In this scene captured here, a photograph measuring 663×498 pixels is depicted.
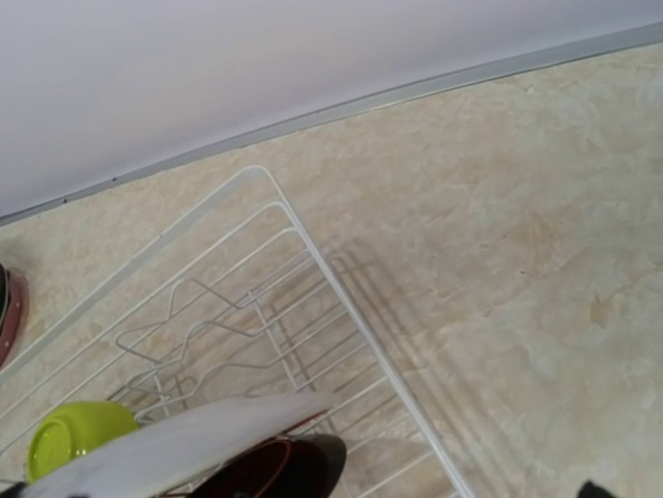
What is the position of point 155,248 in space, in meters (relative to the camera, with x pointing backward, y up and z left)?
(-0.555, 0.001, 0.184)

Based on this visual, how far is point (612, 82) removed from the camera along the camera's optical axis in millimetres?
404

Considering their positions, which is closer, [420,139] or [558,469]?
[558,469]

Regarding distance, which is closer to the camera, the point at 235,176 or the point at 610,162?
the point at 610,162

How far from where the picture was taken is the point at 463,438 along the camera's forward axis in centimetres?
32.8

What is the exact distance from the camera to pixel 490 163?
1.380 feet

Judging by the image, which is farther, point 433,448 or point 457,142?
point 457,142

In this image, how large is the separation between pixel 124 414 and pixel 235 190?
0.811ft

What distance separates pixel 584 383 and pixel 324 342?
0.19m

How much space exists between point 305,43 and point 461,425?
37.0cm

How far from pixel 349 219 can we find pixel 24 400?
0.42m

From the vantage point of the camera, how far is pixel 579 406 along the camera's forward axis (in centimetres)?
30.5

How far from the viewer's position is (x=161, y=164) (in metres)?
0.64

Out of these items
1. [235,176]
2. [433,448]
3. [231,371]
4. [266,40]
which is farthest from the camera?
[235,176]

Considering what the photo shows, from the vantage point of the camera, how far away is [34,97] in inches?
22.05

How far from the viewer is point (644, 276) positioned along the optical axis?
0.32 meters

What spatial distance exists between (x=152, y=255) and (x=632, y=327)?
45.5cm

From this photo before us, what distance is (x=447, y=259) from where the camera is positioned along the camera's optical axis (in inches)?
15.63

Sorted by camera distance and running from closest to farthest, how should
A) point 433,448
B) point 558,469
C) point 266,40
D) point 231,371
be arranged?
point 558,469 → point 433,448 → point 231,371 → point 266,40

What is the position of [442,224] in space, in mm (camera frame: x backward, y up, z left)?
(-413, 20, -92)

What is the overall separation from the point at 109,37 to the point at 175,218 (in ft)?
0.66

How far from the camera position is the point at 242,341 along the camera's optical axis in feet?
1.46

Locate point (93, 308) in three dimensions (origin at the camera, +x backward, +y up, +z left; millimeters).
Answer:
(-556, -66, 258)
